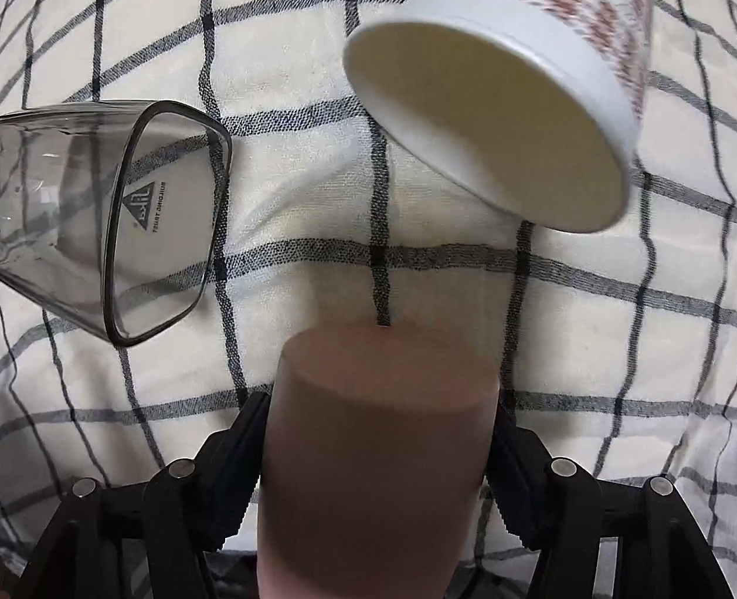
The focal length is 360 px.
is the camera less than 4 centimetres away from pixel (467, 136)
nope
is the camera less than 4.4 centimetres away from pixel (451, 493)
nope
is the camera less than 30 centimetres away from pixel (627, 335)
yep
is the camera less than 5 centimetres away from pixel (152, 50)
nope
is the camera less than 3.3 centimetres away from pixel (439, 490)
nope
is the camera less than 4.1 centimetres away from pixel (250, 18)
nope
